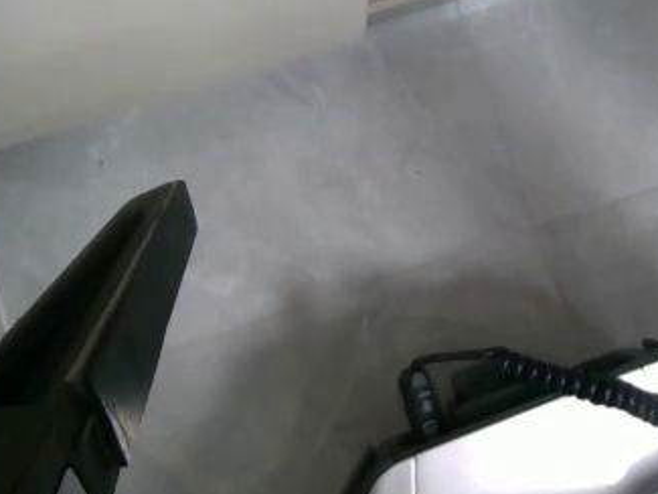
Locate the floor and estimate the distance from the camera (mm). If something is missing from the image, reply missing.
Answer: (555, 84), 715 millimetres
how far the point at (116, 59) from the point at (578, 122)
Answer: 481 millimetres
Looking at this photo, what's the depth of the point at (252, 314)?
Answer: 695 millimetres
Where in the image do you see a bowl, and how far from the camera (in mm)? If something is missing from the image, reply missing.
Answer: missing
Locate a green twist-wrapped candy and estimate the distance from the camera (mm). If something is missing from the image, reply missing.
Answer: missing
